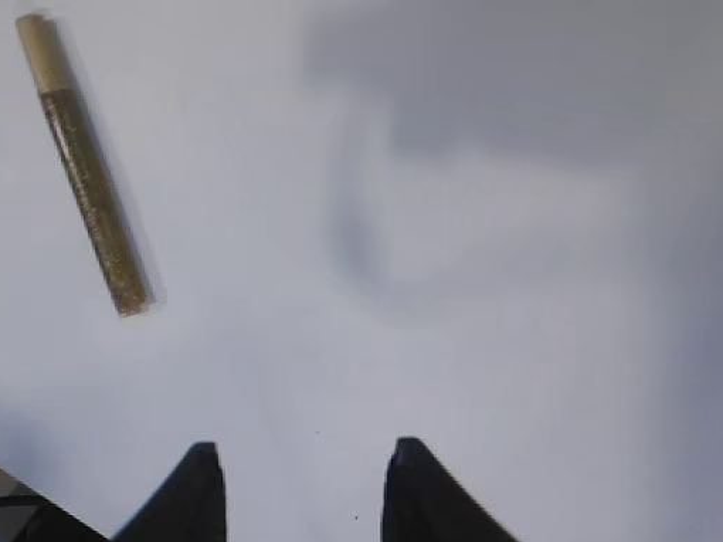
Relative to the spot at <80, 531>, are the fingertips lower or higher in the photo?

higher

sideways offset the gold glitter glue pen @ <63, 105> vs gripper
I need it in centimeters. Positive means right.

-9.4

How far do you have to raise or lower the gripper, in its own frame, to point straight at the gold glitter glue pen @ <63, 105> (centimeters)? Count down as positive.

-3.2

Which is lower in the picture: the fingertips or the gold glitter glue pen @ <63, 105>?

the fingertips

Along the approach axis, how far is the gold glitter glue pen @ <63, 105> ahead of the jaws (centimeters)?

20.2

